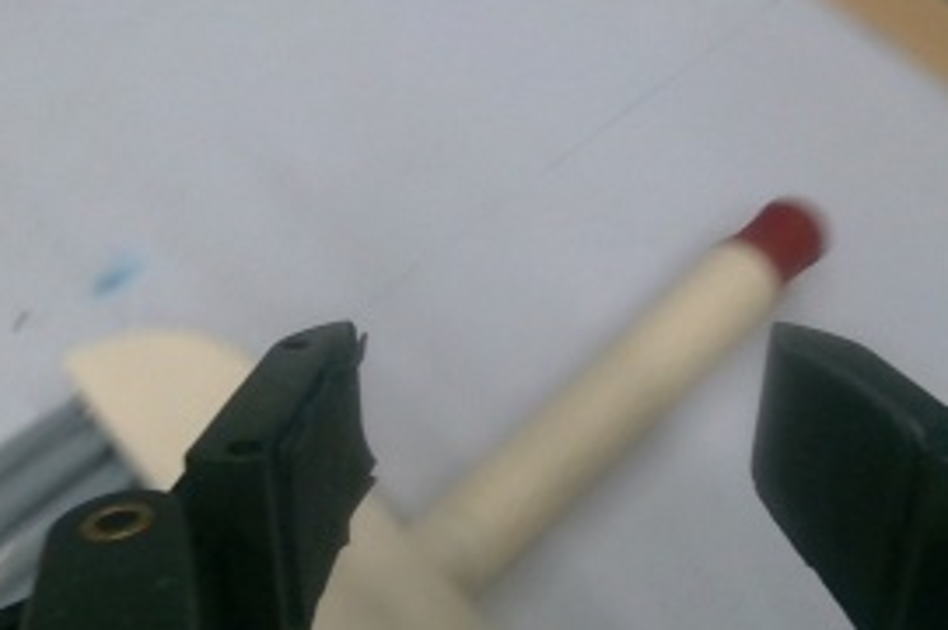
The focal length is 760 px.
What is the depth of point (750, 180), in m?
0.24
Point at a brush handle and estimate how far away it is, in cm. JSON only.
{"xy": [480, 523], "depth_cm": 17.1}
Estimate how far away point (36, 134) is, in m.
0.20
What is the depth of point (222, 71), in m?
0.22
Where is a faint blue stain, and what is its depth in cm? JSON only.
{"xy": [120, 271], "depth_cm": 18.8}
